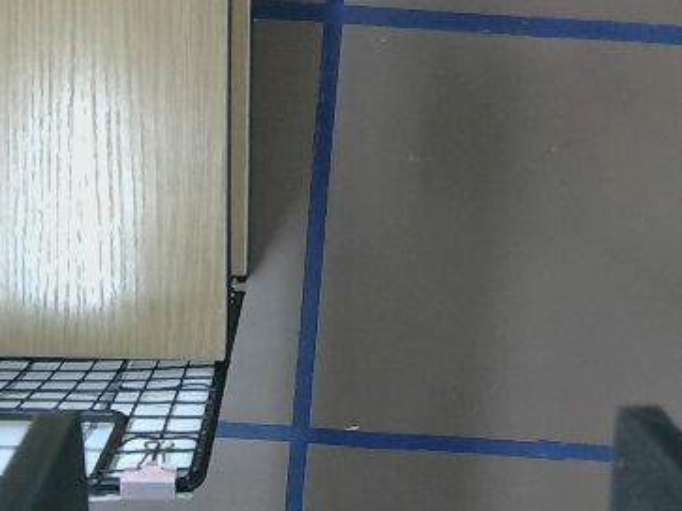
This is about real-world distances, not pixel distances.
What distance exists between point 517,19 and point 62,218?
0.853 ft

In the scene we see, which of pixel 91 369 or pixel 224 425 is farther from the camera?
pixel 224 425

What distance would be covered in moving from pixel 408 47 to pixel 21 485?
38.7 cm

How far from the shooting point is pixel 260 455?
0.498m

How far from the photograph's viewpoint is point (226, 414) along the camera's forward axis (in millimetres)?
493

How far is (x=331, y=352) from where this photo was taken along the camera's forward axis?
1.611 ft

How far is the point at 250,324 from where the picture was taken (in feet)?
1.585

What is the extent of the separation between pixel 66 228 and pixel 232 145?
0.086m

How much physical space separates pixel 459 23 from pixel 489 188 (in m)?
0.091

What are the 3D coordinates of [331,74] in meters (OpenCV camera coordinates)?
(-0.005, -0.098, 0.466)

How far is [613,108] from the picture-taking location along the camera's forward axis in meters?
0.480

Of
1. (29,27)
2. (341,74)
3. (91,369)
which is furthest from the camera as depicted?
(341,74)

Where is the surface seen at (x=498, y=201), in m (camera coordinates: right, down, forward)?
(0.086, -0.030, 0.484)

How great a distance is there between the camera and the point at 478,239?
1.597 ft

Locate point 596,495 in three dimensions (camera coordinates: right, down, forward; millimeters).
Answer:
(145, 136, 514)

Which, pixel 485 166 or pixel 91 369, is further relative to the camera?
pixel 485 166

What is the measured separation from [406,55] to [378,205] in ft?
0.271

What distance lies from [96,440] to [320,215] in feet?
0.605

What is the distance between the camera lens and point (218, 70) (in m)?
0.393

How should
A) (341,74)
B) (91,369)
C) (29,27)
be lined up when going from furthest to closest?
1. (341,74)
2. (91,369)
3. (29,27)

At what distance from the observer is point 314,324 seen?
487 millimetres

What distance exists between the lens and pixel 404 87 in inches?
18.54
